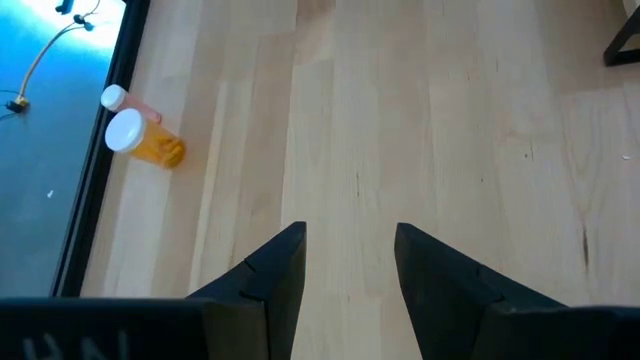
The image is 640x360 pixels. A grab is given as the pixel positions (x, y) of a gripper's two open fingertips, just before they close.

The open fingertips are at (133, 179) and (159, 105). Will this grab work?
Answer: Yes

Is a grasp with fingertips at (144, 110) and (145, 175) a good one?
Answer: Yes

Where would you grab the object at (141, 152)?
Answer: [[131, 168], [162, 113]]

